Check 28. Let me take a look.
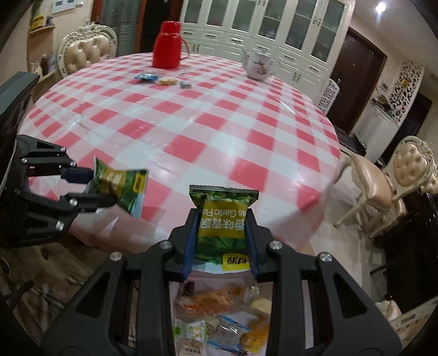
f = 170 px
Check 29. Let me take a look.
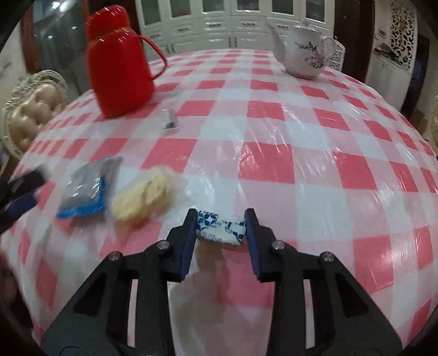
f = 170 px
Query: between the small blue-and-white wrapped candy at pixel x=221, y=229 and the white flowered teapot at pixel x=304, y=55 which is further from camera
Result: the white flowered teapot
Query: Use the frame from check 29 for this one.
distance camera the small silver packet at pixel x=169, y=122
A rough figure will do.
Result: 235 millimetres
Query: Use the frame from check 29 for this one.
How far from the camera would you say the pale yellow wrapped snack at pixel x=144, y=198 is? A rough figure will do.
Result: 132 millimetres
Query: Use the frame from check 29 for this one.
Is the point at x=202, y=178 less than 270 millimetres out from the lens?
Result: yes
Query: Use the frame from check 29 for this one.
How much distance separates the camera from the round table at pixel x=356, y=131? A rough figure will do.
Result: 195 millimetres
